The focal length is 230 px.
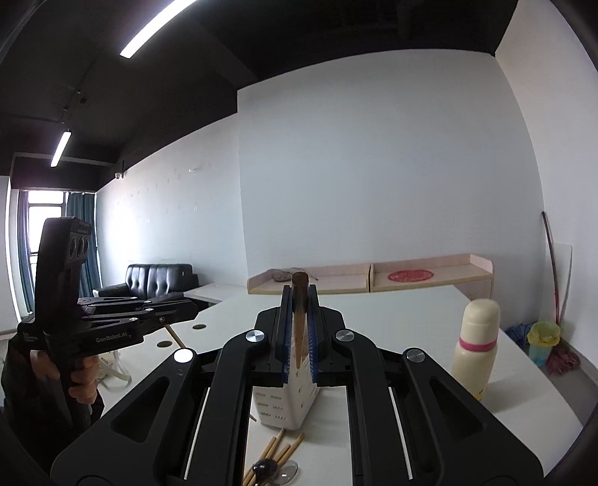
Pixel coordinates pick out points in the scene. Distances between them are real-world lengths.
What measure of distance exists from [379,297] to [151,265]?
3051mm

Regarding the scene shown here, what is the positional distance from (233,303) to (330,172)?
4.139 ft

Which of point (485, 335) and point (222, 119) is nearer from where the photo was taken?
point (485, 335)

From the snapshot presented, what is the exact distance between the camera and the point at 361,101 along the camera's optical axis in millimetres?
1735

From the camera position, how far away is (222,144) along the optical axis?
2.541 m

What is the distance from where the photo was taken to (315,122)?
1.875 metres

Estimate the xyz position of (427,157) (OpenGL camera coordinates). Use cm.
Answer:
(105.3, 64.8, -159.9)

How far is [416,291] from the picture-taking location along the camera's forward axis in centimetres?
97.8

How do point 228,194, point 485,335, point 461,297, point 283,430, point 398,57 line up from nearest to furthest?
point 485,335, point 283,430, point 461,297, point 398,57, point 228,194

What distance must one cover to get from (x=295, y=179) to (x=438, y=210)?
1.227 metres

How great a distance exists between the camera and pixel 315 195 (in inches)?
74.53

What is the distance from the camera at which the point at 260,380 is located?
0.229 feet

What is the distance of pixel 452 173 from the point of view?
153.7 centimetres

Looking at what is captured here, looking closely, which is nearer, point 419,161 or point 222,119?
point 419,161

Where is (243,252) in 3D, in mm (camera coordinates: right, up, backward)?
(-586, -157, -2434)

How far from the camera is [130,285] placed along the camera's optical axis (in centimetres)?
289.2

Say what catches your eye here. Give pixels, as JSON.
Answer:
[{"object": "dark reddish-brown chopstick", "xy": [299, 318]}]

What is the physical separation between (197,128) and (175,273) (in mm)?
1937
